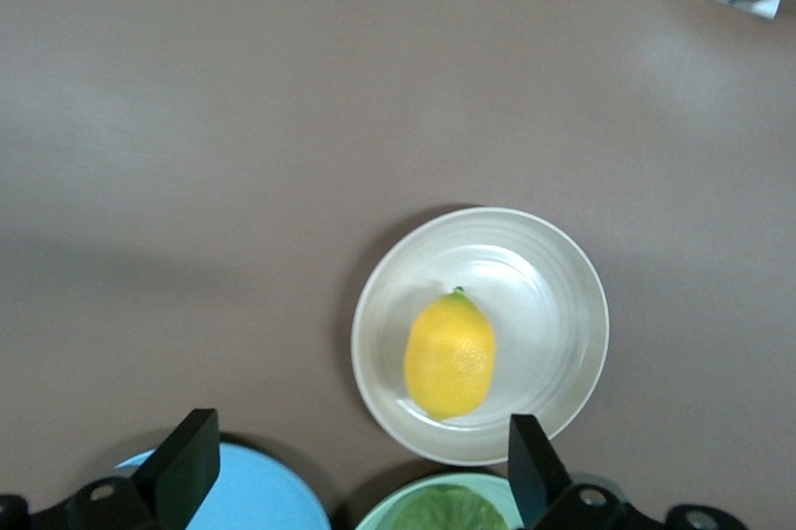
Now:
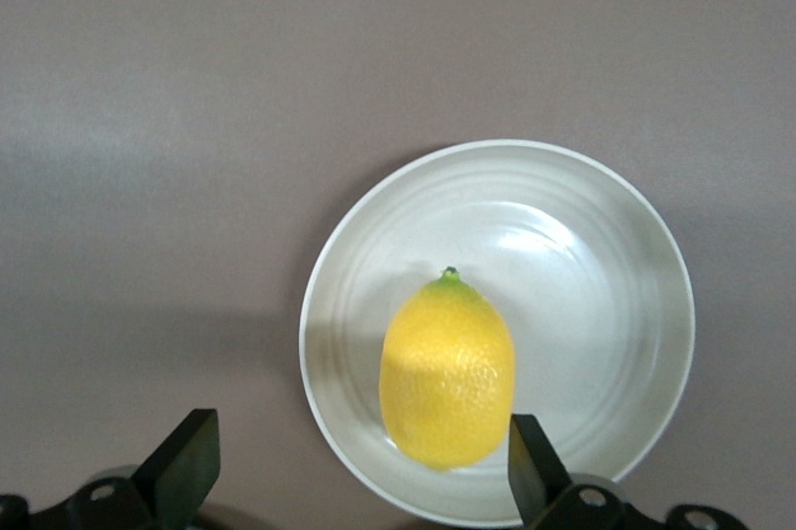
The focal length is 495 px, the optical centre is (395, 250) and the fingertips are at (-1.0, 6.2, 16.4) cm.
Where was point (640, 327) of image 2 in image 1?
[574, 339]
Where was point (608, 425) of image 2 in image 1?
[547, 403]
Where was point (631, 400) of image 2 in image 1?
[563, 388]
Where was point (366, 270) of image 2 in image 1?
[399, 282]
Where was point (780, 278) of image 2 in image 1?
[665, 316]
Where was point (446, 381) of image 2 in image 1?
[454, 358]
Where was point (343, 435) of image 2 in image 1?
[372, 394]
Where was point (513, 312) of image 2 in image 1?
[494, 319]
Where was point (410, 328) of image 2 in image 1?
[432, 323]
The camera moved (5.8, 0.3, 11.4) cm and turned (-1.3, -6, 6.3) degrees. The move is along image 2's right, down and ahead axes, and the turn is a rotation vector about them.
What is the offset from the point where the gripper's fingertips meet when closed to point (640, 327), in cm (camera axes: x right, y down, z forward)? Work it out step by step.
In image 1: (574, 339)
Lens distortion: small, but the shift is too small to rely on once the turn is undone
Depth by eye: about 25.4 cm
Right of the camera = (x - centre x) * depth / focal length = (640 - 395) * 25.4 / 495 = 12.6 cm
Down from the camera = (y - centre y) * depth / focal length = (327 - 250) * 25.4 / 495 = 4.0 cm
Offset = (right, down, depth) - fingertips = (12.6, 4.0, 25.4) - (-1.0, 6.2, 16.4) = (13.6, -2.2, 9.0) cm
Is that point where the fingertips would close? no
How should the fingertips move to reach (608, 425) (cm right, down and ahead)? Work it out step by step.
In image 1: (547, 403)
Lens distortion: small
With the camera's turn undone = (547, 403) rotated by (1.3, 6, -6.3) degrees = (621, 376)
Shift in y = 376 - 425 = -49 px
Pixels from centre = 376 - 250 = 126 px
Depth = (focal length * move down - pixels from centre * move ahead) / shift = (495 * 0.3 - 126 * 11.4) / (-49) = (148.5 - 1436.4) / (-49) = -1287.9 / (-49) = 26.3 cm
Right of the camera = (x - centre x) * depth / focal length = (608 - 395) * 26.3 / 495 = 11.3 cm
Down from the camera = (y - centre y) * depth / focal length = (425 - 250) * 26.3 / 495 = 9.3 cm
Offset = (right, down, depth) - fingertips = (11.3, 9.3, 26.3) - (-1.0, 6.2, 16.4) = (12.3, 3.1, 9.9) cm
Is that point where the fingertips would close? no
